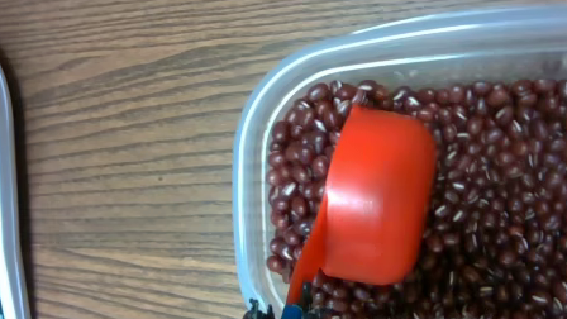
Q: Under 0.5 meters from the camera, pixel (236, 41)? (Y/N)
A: Y.
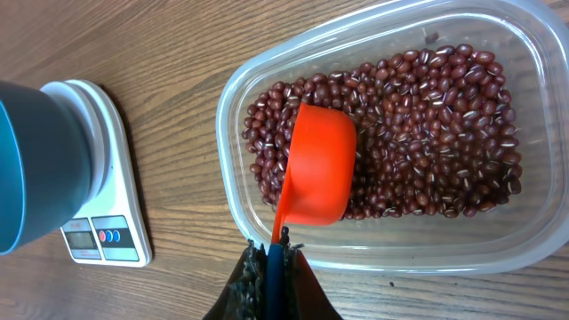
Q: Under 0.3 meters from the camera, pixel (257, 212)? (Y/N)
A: Y.
